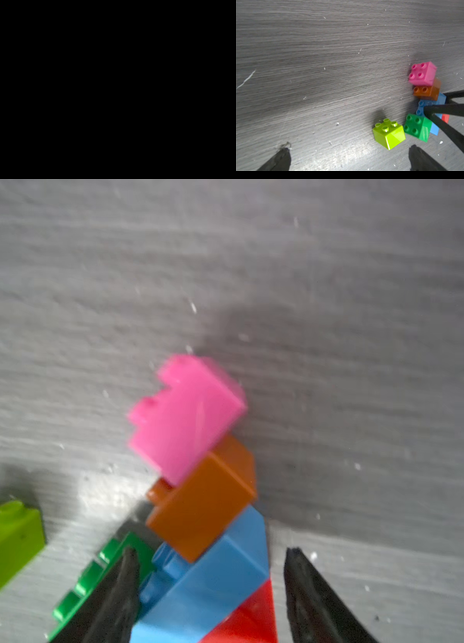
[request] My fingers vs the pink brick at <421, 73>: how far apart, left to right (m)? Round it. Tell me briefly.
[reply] Looks like 0.12 m to the right.
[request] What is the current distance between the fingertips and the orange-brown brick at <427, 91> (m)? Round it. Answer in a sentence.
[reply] I estimate 0.17 m.
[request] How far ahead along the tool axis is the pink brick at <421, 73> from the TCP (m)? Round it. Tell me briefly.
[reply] About 0.12 m.
